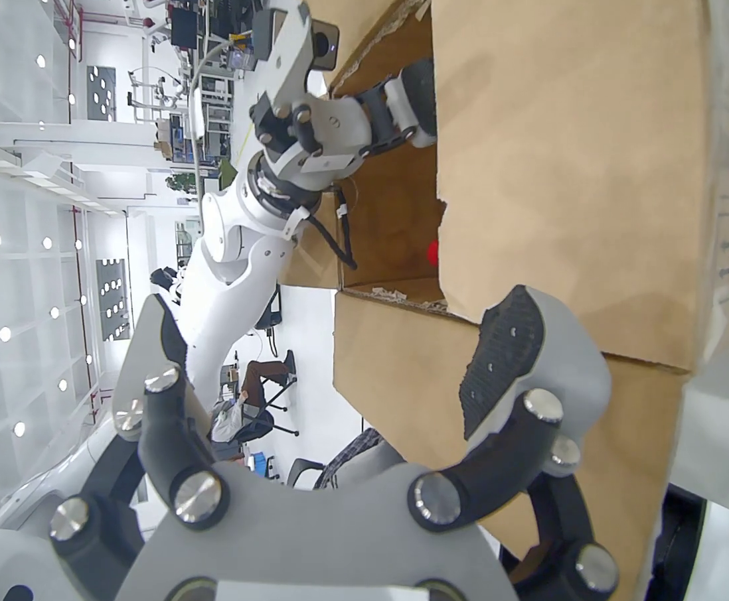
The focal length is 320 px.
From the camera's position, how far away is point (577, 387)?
0.075 m

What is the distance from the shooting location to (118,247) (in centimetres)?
543.2

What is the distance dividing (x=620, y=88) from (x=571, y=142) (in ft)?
0.084

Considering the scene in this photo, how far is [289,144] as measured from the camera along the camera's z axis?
188 millimetres

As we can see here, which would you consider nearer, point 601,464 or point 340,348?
point 601,464

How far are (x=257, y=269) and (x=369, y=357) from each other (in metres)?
0.142

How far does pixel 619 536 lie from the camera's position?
15.1cm

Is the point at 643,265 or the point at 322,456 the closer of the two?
the point at 643,265

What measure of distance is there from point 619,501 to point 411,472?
0.494 feet

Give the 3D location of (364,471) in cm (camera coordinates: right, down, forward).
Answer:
(-0.7, 50.7, 96.3)

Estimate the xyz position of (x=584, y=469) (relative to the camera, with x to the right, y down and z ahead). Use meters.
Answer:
(0.108, 0.084, 0.163)

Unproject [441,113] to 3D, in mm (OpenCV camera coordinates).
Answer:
(48, -119, 195)

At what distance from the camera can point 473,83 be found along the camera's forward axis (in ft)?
0.568

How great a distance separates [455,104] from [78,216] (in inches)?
294.24

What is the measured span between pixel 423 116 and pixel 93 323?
7.278 metres

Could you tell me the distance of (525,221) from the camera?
16.3cm

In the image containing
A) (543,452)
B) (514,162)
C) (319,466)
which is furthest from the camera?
(319,466)

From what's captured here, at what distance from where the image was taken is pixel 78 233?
516.0cm

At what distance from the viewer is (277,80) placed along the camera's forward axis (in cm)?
15.6

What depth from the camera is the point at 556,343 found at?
7.8 centimetres

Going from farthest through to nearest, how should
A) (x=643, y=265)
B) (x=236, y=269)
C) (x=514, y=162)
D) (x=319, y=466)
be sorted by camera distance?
(x=319, y=466) → (x=236, y=269) → (x=514, y=162) → (x=643, y=265)

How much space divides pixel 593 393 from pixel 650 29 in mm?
133
